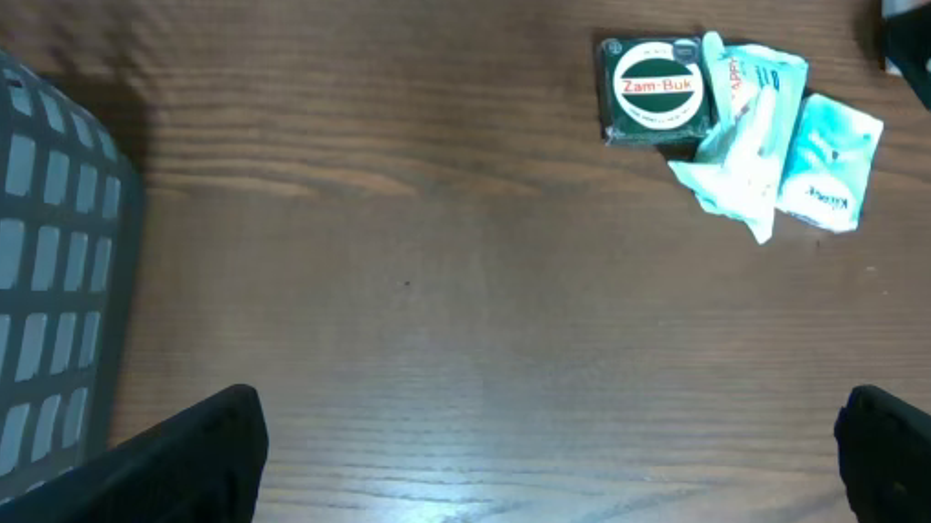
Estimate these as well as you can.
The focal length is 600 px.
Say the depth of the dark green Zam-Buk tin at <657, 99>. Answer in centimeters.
36.1 centimeters.
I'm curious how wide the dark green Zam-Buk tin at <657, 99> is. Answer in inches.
2.6 inches.
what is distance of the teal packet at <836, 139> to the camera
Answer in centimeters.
36.3 centimeters.
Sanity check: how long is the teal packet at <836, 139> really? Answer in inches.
3.0 inches.
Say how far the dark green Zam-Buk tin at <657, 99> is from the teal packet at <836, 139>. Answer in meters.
0.113 meters.
